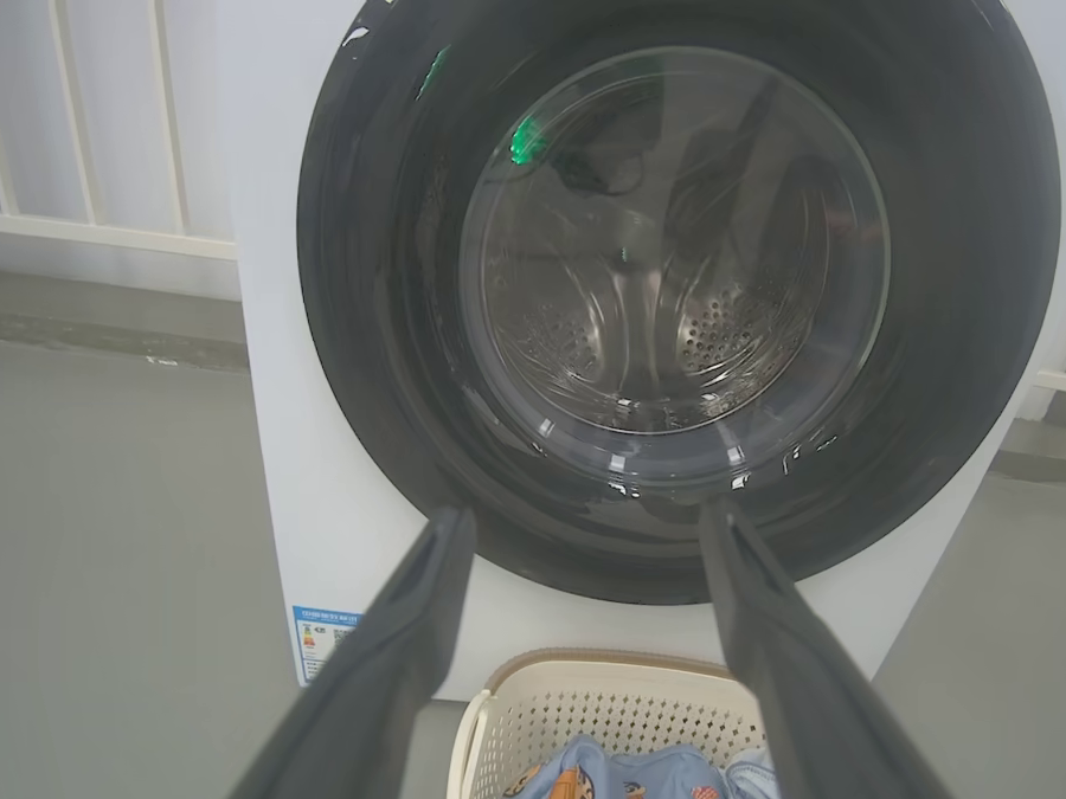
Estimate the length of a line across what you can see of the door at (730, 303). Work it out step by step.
Real span ≈ 49.2 cm
Opposite edges: (304, 303), (1046, 303)
Span in pixels = 1046 - 304 = 742 px
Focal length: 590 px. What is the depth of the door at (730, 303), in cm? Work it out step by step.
Depth = focal length * real span / span in pixels = 590 * 49.2 / 742 = 39.1 cm
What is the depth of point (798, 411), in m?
0.482
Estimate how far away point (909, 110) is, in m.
0.339
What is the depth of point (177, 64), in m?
1.118
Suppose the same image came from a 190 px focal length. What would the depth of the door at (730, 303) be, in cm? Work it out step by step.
Depth = focal length * real span / span in pixels = 190 * 49.2 / 742 = 12.6 cm
